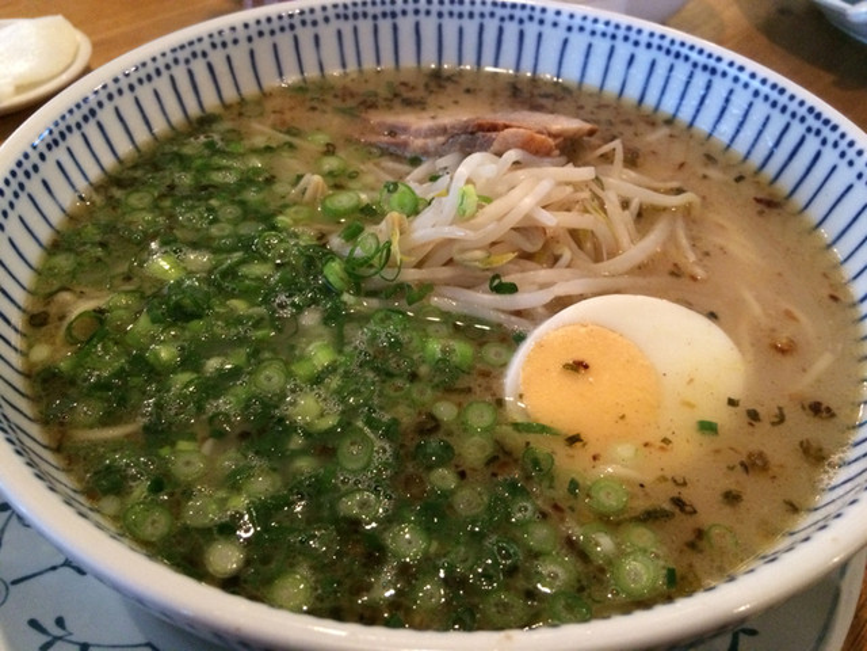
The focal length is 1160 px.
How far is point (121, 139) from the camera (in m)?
0.297
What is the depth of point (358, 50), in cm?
34.2
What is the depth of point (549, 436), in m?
0.246
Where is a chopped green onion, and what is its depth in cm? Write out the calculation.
Position in the image: (638, 575)
Endpoints: (612, 568), (664, 582)
Size in pixels = sqrt((664 - 612)**2 + (582 - 568)**2) = 54 px
True size ~ 1.0 cm
Distance from the camera = focal length * true size / size in pixels = 1160 * 1.0 / 54 = 21.5 cm
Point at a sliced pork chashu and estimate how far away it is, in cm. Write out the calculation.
Position in the image: (478, 133)
Endpoints: (362, 136), (595, 130)
Size in pixels = sqrt((595 - 362)**2 + (136 - 130)**2) = 233 px
True size ~ 6.1 cm
Distance from the camera = focal length * true size / size in pixels = 1160 * 6.1 / 233 = 30.4 cm
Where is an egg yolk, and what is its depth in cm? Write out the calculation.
Position in the image: (591, 388)
Endpoints: (526, 358), (659, 419)
Size in pixels = sqrt((659 - 526)**2 + (419 - 358)**2) = 146 px
True size ~ 3.1 cm
Distance from the camera = focal length * true size / size in pixels = 1160 * 3.1 / 146 = 24.6 cm
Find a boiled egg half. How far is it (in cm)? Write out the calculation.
Position in the image: (625, 384)
Endpoints: (505, 389), (744, 381)
Size in pixels = sqrt((744 - 505)**2 + (389 - 381)**2) = 239 px
True size ~ 5.2 cm
Distance from the camera = focal length * true size / size in pixels = 1160 * 5.2 / 239 = 25.2 cm
